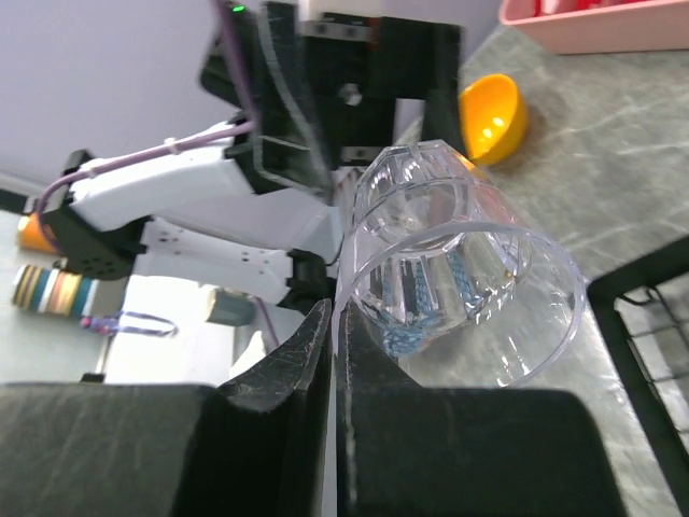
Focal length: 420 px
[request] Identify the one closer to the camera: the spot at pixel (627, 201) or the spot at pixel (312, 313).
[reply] the spot at pixel (312, 313)
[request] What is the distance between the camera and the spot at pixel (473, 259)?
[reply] approx. 175 mm
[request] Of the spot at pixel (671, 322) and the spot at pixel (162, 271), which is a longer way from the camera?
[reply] the spot at pixel (162, 271)
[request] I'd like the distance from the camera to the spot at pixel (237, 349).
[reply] approx. 1063 mm
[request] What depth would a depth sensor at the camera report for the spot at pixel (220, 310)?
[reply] approx. 989 mm
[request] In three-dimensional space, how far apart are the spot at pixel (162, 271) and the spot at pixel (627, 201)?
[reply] approx. 520 mm
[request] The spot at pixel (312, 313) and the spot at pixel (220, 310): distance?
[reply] approx. 919 mm
